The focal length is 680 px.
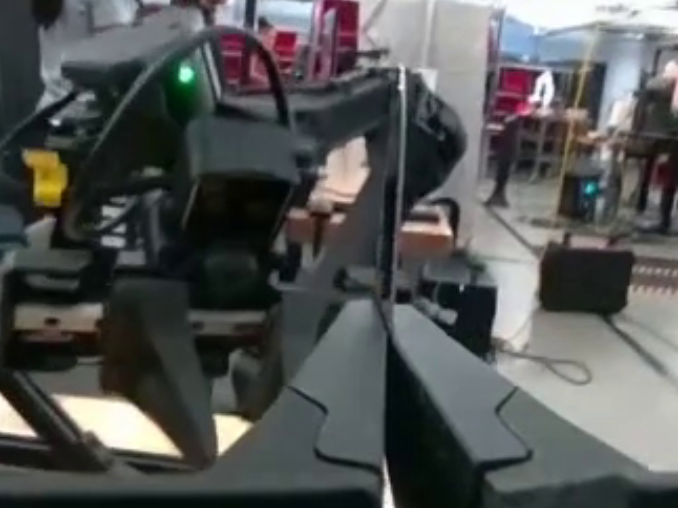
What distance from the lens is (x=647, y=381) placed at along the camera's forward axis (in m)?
3.020

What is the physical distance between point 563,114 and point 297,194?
16.755 feet

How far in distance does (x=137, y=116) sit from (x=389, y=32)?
10.970 feet

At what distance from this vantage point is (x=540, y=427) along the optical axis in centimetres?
6.7

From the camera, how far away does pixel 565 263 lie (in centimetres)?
371.1

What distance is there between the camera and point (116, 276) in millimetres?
284

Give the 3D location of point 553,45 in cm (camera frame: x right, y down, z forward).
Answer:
(155.2, -152.1, 493.9)

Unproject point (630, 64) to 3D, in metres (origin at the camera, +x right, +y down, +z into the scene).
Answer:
(2.098, -1.372, 4.918)

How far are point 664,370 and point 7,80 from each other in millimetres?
3555

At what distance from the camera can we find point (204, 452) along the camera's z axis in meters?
0.240

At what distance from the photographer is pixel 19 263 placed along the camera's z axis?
26.4 centimetres

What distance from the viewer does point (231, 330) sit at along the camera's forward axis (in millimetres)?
308

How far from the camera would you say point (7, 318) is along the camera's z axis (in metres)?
0.273

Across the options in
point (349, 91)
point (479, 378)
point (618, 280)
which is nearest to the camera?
point (479, 378)

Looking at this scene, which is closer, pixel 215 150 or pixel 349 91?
pixel 215 150

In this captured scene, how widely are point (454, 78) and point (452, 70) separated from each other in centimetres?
4.4

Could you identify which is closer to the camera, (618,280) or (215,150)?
(215,150)

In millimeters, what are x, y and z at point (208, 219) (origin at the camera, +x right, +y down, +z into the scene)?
(-57, -15, 294)

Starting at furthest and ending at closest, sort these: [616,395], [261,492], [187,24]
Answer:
1. [616,395]
2. [187,24]
3. [261,492]

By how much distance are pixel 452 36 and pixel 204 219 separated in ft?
11.056

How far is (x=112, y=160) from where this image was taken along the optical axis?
0.309 m

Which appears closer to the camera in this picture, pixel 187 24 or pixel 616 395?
pixel 187 24

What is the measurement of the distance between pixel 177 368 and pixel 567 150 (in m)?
5.143
